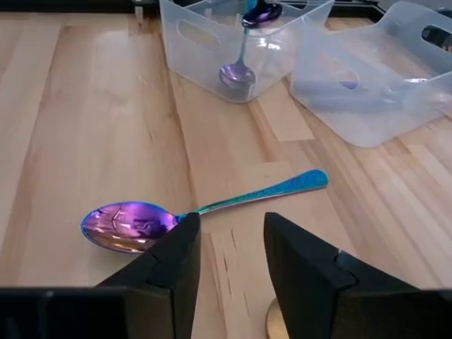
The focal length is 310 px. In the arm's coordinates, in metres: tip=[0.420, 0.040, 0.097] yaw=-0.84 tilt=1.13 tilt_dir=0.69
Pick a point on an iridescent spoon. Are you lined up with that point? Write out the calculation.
Iridescent spoon: at (122, 226)
Where the gripper would land, going straight down: (209, 329)
Error right in the picture ≈ -0.061 m
Error up in the picture ≈ 0.053 m
Picture right, in the arm's axes = (cos(yaw), sin(yaw)) = (cos(-0.84), sin(-0.84)) = (0.667, -0.745)
Picture up, in the arm's axes = (-sin(yaw), cos(yaw)) = (0.745, 0.667)
Move = error right * picture right + error up * picture up = -0.061 * (0.667, -0.745) + 0.053 * (0.745, 0.667) = (-0.001, 0.081) m
New position = tip + move = (0.420, 0.040) + (-0.001, 0.081) = (0.419, 0.121) m
Length of the move = sqrt((-0.001)^2 + 0.081^2) = 0.081 m
Lined up (within 0.02 m)? 0.081 >= 0.02, so no
